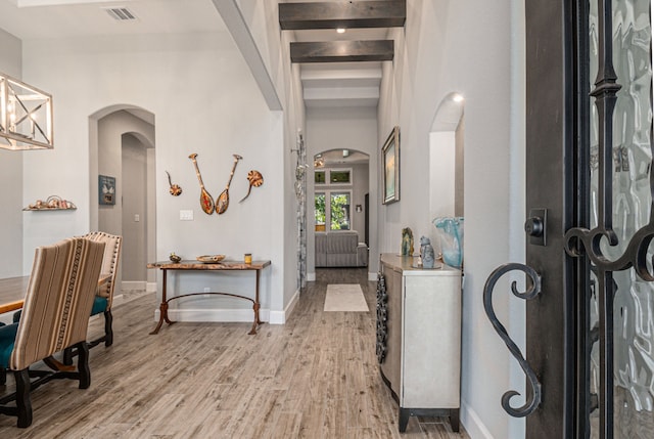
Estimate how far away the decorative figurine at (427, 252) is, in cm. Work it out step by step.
Endpoints: (426, 236), (428, 268)
Actual size ≈ 18.2 cm
Size in pixels = √((428 − 426)² + (268 − 236)²) = 32 px
Focal length ≈ 350 px
Distance = focal length × actual size ÷ size in pixels = 350 × 18.2 ÷ 32 = 199.1 cm
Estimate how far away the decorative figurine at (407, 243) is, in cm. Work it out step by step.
Endpoints: (407, 227), (407, 256)
Actual size ≈ 21.6 cm
Size in pixels = 256 − 227 = 29 px
Distance = focal length × actual size ÷ size in pixels = 350 × 21.6 ÷ 29 = 260.7 cm
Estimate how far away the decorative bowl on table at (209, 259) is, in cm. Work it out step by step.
Endpoints: (196, 259), (225, 258)
Actual size ≈ 31.3 cm
Size in pixels = √((225 − 196)² + (259 − 258)²) = 29 px
Distance = focal length × actual size ÷ size in pixels = 350 × 31.3 ÷ 29 = 377.8 cm
